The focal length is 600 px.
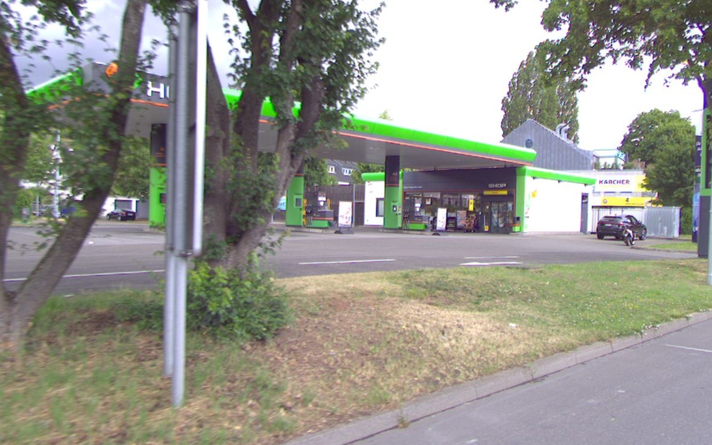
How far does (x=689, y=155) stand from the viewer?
42723 millimetres

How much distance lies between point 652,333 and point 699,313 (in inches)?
86.1

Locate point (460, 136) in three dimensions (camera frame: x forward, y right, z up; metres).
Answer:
(32.97, 5.78, 4.54)

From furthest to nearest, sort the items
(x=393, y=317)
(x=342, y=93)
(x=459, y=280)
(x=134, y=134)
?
(x=459, y=280) > (x=393, y=317) > (x=342, y=93) > (x=134, y=134)

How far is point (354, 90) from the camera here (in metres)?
5.69

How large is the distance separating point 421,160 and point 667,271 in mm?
25912

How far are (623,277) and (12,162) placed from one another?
12.3m

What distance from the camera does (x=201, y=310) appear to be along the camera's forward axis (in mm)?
5591

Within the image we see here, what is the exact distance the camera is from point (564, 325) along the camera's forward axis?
303 inches

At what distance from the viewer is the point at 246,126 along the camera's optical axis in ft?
21.8

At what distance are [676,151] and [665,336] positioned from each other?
40100 mm

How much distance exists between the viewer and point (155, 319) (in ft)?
18.5

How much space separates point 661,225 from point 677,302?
36.1 metres

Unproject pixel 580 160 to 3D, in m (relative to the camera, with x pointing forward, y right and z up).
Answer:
(74.85, 28.25, 7.42)

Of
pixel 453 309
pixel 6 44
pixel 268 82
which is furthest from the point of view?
pixel 453 309

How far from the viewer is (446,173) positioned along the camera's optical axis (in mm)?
43210

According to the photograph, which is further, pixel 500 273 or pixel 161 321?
pixel 500 273

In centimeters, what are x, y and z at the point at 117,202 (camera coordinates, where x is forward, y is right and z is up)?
(506, -201, 16)

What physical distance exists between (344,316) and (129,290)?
2599 mm

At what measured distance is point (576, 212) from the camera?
43766 millimetres

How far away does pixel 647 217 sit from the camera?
44.5m

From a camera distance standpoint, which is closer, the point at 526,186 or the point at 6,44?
the point at 6,44

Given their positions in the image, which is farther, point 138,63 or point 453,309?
point 453,309
